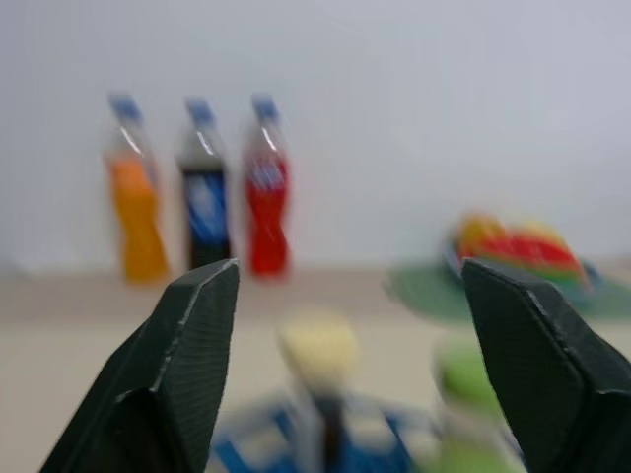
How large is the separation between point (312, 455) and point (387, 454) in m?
0.045

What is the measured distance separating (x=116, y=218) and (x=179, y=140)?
0.503ft

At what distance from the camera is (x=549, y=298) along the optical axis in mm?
72

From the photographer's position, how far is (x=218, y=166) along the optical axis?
53.2 centimetres

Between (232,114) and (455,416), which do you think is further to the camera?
(232,114)

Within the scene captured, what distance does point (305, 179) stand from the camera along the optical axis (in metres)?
0.578

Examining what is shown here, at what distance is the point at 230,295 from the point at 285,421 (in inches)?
6.37

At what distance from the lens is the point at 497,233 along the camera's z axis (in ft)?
1.873

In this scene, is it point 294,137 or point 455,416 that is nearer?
point 455,416

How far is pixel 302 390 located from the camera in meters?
0.175

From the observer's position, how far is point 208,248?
1.802 ft

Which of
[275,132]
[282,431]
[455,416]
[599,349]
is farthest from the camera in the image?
[275,132]

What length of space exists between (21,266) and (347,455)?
0.604 meters

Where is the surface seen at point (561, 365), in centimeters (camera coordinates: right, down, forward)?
(4.0, 2.1, 6.3)

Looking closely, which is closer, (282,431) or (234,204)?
(282,431)

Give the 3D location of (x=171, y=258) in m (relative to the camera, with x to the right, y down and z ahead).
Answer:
(-0.220, 0.032, 0.594)

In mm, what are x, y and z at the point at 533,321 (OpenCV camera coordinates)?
(39, 15, 70)

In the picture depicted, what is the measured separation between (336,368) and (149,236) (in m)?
0.450

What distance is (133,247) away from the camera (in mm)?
539

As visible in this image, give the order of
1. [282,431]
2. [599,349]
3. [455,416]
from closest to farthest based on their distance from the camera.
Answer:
1. [599,349]
2. [455,416]
3. [282,431]

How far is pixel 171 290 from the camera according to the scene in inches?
3.05

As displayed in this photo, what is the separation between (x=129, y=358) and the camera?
6.3cm
